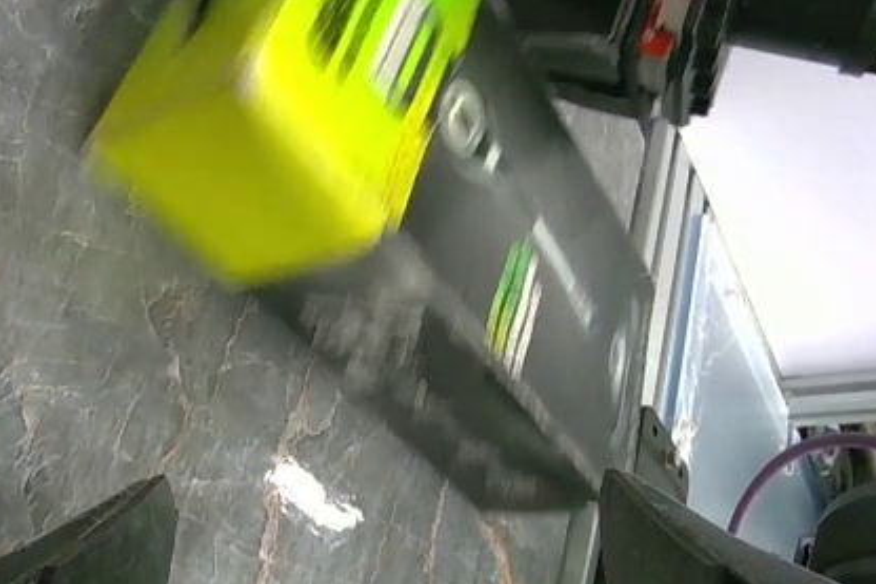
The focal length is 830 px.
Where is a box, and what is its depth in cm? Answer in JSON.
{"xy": [331, 117], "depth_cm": 16.1}
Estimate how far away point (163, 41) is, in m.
0.18
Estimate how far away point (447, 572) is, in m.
0.27
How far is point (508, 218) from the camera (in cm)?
21.7
